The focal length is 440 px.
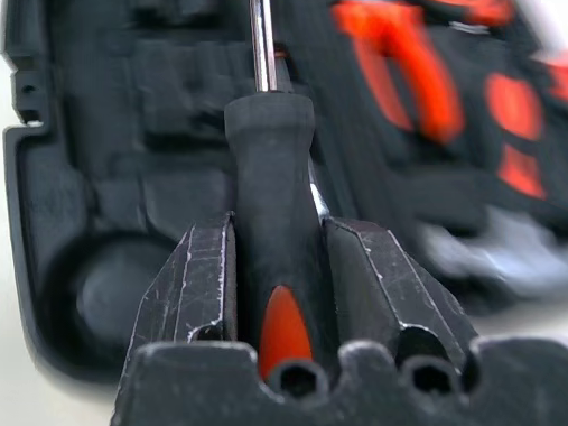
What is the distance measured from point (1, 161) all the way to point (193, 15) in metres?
0.118

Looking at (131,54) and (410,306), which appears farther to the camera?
(131,54)

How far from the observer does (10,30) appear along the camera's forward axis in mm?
179

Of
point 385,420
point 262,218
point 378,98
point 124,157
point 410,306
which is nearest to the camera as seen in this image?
point 385,420

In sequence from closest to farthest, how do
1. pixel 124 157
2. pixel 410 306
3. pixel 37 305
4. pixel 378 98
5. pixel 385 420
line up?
pixel 385 420, pixel 410 306, pixel 37 305, pixel 124 157, pixel 378 98

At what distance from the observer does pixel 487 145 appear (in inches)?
8.95

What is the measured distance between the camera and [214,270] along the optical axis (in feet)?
0.224

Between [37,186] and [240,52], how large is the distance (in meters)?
0.115

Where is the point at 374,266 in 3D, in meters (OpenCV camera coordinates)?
(0.014, 0.008, 0.072)

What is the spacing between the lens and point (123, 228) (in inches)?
6.73

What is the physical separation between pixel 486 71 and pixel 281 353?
228 millimetres

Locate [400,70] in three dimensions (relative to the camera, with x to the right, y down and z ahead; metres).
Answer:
(0.061, -0.075, 0.237)

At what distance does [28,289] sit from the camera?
143mm

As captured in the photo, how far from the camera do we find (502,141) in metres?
0.231

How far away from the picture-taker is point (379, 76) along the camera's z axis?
0.227 metres

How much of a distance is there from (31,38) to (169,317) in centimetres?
17.9

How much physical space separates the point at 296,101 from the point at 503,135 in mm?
167

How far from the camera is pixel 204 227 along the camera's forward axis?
0.293 ft

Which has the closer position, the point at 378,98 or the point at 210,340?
the point at 210,340

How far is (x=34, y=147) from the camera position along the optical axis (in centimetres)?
16.6

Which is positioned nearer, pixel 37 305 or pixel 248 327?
pixel 248 327

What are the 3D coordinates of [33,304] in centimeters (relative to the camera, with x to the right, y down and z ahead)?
(-8.5, 3.1, 14.2)

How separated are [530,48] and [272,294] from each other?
0.850 feet
